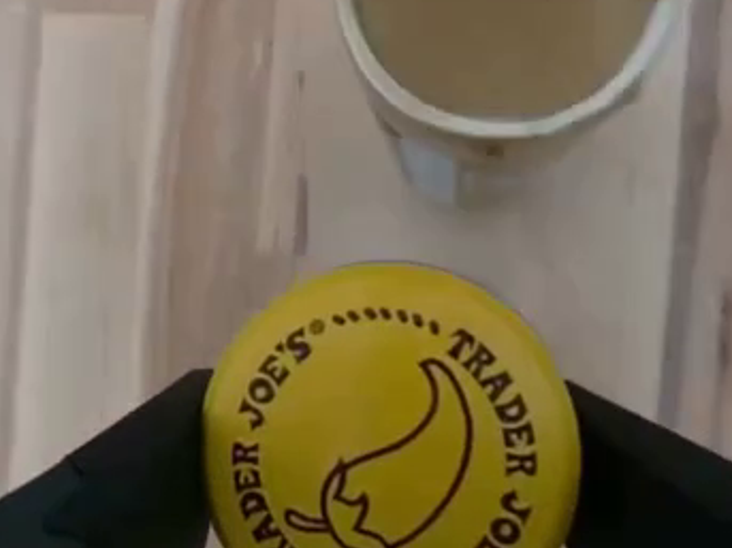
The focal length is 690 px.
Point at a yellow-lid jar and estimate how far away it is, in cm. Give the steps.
Location: (385, 459)
Opposite edges: (203, 456), (579, 456)
Size in pixels = 579 - 203 = 376 px
Real size ~ 4.6 cm
Distance from the camera = focal length * real size / size in pixels = 690 * 4.6 / 376 = 8.4 cm
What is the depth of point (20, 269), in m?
0.256
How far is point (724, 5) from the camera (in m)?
0.213
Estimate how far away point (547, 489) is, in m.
0.082
